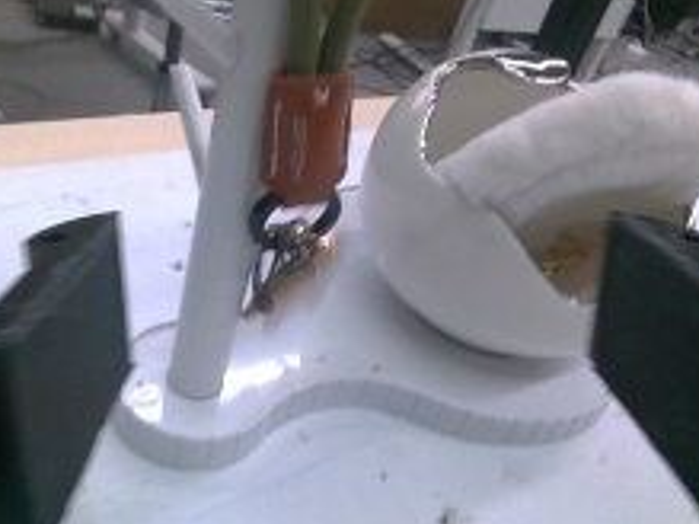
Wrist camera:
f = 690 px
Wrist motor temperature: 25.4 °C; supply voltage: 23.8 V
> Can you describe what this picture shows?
Between two dark gripper jaws, a round white ceramic vessel with a fuzzy white arched piece sits on a wavy-edged white base beside a white post and a hanging reddish-brown tag, all on a pale tabletop.
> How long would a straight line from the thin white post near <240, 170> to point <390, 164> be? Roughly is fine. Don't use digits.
nine centimetres
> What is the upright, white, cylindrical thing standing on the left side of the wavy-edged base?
Post
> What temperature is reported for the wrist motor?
25.4 °C
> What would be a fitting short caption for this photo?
Gripper near a white ceramic bowl
